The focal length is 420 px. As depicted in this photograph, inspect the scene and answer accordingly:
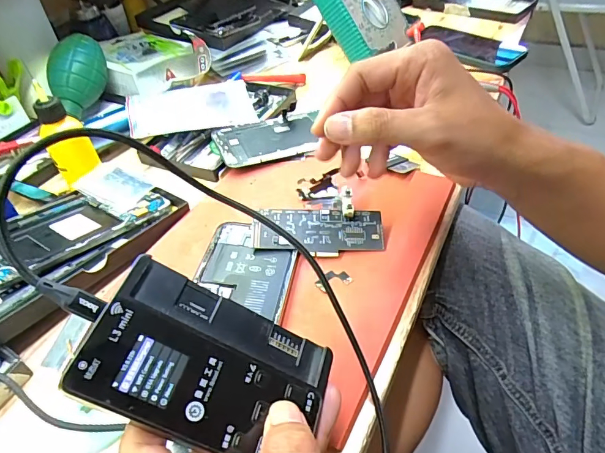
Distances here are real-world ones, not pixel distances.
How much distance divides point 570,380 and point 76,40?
60.7 cm

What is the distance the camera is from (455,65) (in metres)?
0.24

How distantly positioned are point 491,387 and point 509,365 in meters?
0.03

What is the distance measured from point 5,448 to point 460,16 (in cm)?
77.8

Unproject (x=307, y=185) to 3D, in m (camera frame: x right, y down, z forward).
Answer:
(0.004, -0.035, 0.354)

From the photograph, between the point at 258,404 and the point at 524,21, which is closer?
the point at 258,404

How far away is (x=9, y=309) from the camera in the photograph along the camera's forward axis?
0.27m

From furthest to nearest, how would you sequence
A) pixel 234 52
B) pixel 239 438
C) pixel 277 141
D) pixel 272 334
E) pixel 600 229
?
pixel 234 52 → pixel 277 141 → pixel 600 229 → pixel 272 334 → pixel 239 438

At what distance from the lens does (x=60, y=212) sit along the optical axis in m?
0.35

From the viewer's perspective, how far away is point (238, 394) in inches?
7.21

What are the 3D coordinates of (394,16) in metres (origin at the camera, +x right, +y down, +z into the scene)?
(0.118, -0.268, 0.538)

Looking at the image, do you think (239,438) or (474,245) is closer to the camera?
(239,438)

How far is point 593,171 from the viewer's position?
0.27m

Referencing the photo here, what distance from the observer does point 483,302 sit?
0.36 meters

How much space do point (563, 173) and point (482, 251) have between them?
12.8 centimetres

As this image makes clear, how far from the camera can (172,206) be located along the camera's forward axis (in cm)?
37.8

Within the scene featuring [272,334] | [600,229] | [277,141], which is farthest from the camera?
[277,141]

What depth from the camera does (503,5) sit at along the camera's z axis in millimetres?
696

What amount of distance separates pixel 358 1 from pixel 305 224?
0.33 metres

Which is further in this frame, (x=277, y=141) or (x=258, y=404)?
(x=277, y=141)

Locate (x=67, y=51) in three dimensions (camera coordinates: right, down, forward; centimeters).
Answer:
(-26.6, -19.8, 47.8)

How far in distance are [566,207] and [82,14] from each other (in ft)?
2.02

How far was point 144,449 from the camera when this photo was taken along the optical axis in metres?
0.16
